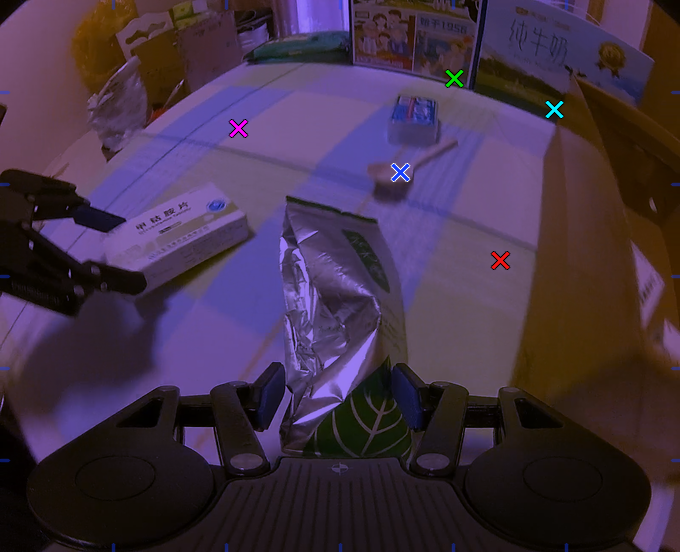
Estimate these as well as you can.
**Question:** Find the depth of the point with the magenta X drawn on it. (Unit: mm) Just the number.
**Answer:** 369

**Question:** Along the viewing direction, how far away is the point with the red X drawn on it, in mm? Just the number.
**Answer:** 241

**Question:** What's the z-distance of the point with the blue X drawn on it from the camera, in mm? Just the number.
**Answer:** 293

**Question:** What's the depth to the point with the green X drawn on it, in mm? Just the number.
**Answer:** 411

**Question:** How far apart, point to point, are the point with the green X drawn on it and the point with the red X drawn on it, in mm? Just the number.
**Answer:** 372

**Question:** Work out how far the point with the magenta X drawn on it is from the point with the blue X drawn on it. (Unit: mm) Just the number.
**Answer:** 233

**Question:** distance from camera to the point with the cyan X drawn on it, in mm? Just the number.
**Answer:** 353

